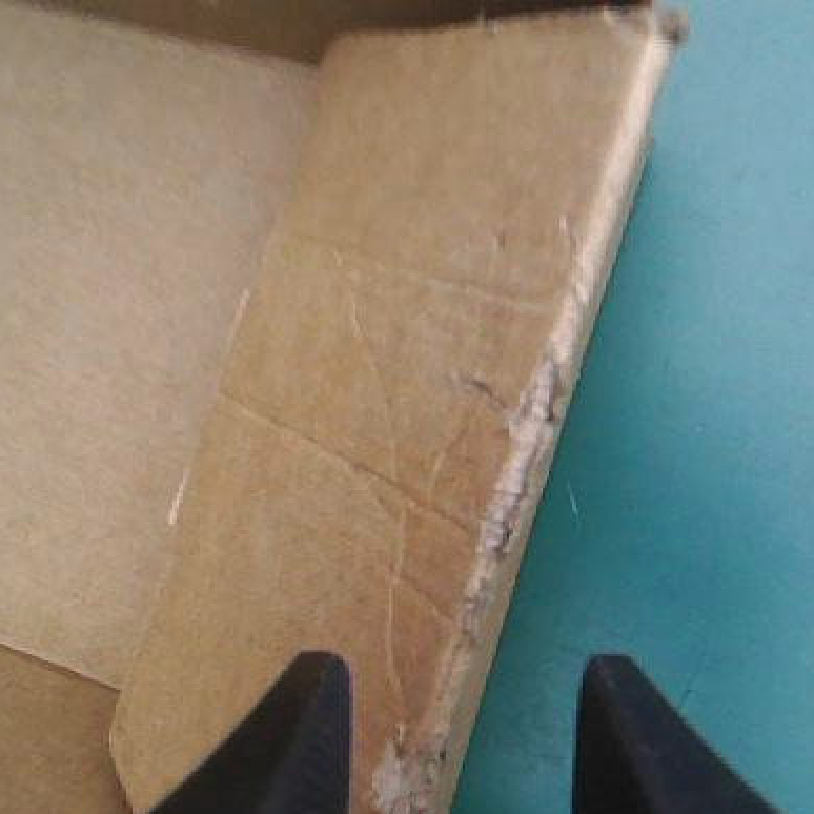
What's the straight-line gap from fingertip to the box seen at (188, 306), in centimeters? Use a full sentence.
From the fingertips, the distance to the box seen at (188, 306) comes to 18.8cm.
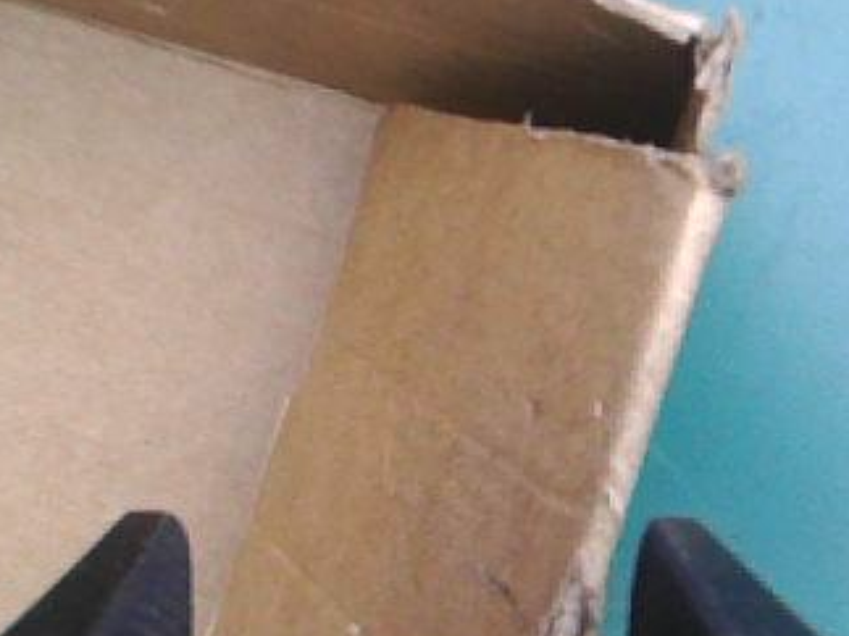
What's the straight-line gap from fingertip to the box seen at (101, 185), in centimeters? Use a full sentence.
From the fingertips, the distance to the box seen at (101, 185) comes to 17.4cm.
